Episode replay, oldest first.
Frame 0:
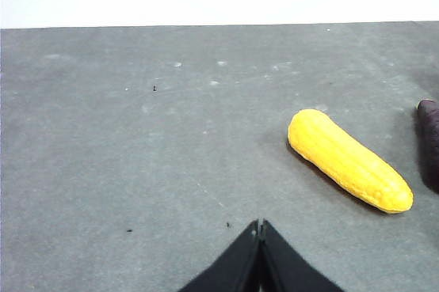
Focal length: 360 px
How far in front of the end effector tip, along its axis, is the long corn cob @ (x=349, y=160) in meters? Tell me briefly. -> Roughly 0.158 m ahead of the tips.
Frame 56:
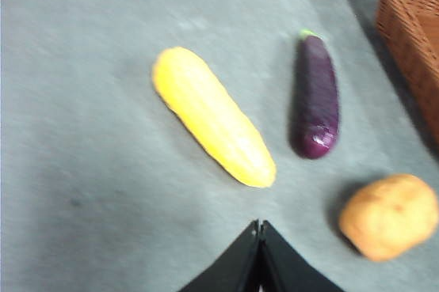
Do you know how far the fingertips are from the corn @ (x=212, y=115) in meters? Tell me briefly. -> 0.159 m away.
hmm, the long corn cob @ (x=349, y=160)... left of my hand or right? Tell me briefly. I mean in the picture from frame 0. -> Right, judging by the image.
